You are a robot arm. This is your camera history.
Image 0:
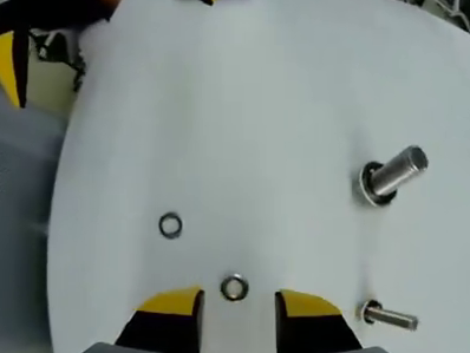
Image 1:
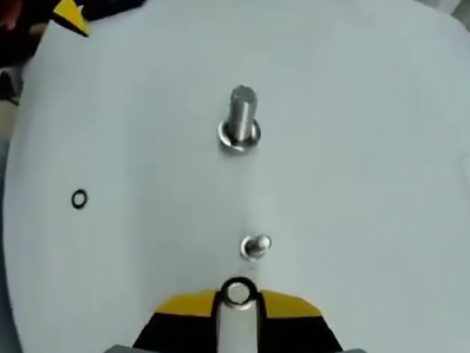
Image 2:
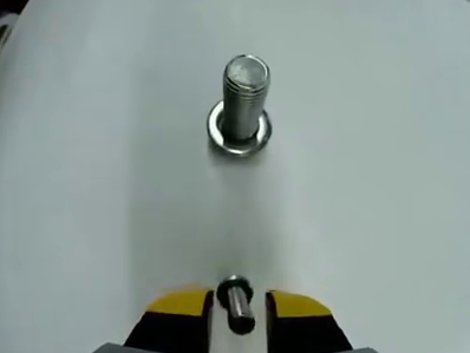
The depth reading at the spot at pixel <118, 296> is 129 millimetres.
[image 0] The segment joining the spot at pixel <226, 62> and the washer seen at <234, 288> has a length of 199 millimetres.
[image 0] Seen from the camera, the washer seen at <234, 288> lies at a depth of 157 millimetres.
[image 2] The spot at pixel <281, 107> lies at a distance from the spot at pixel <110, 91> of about 124 millimetres.
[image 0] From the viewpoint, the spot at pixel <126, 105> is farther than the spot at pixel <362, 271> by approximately 49 millimetres.
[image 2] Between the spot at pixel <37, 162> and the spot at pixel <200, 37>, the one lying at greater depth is the spot at pixel <200, 37>.
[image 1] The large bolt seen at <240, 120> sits 182 millimetres from the camera.
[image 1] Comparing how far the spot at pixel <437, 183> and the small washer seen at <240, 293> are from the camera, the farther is the spot at pixel <437, 183>.
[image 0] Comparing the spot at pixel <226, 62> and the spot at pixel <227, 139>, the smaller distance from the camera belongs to the spot at pixel <227, 139>.
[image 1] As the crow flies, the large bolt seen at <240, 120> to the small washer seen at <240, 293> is 119 millimetres.
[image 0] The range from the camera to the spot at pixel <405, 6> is 296 millimetres.
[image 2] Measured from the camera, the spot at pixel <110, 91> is 161 millimetres away.
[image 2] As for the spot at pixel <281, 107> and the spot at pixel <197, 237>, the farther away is the spot at pixel <281, 107>.
